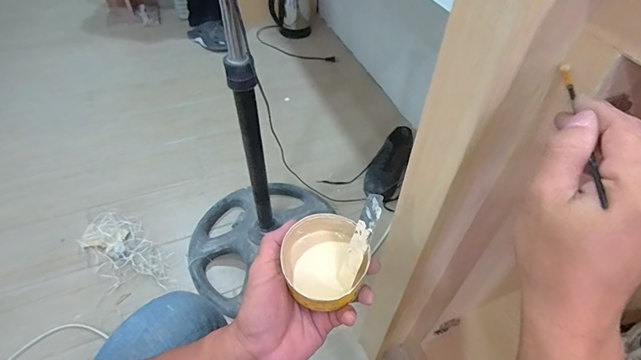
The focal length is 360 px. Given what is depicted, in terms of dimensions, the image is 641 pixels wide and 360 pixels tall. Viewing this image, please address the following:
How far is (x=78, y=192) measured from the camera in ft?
3.76

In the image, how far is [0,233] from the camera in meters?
1.07

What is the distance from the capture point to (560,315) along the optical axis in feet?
0.67

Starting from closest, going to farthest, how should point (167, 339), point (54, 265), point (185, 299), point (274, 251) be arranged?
point (274, 251)
point (167, 339)
point (185, 299)
point (54, 265)

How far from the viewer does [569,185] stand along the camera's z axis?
21.0cm

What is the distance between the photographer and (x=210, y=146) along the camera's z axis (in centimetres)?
131.3

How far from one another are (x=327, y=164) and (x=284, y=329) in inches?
37.60

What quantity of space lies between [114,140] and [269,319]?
123.3 cm

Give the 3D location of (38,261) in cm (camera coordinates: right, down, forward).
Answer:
(-73.0, 21.2, 98.2)

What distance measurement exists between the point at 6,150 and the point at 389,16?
1501mm

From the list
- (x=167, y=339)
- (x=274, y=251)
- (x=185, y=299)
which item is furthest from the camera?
(x=185, y=299)

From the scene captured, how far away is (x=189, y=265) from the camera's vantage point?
96.1 cm

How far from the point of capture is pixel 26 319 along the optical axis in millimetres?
893

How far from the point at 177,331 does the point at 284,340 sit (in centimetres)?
14.2

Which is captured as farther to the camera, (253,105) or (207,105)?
(207,105)

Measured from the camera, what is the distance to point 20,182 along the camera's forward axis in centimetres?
117.3

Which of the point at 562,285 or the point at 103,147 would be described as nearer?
the point at 562,285

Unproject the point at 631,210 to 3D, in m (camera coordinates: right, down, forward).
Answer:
(0.161, 0.016, 0.181)

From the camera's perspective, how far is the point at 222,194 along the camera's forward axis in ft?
3.80

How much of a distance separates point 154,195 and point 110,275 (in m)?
0.28

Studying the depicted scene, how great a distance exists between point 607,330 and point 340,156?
109.1 centimetres

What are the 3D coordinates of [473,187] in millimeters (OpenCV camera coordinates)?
(174, 9, 403)

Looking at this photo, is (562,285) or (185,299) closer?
(562,285)
